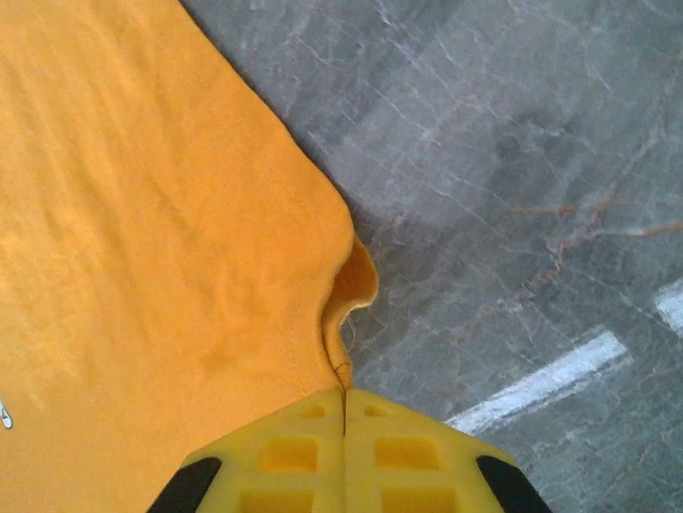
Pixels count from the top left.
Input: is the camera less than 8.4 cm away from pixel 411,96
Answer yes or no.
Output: no
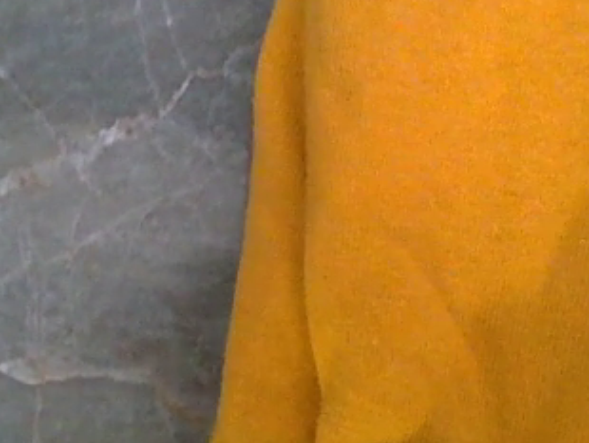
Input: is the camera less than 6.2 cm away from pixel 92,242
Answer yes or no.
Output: no
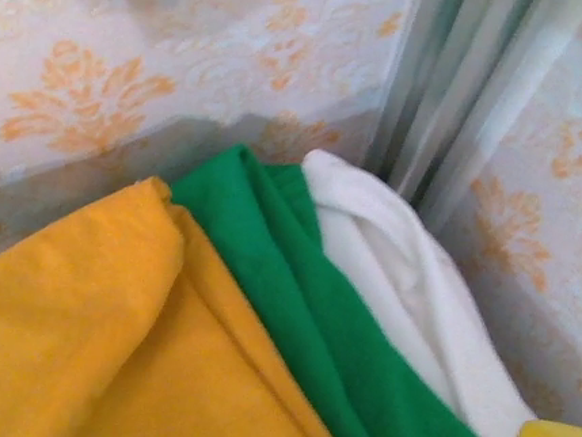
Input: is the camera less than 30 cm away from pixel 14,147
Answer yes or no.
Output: yes
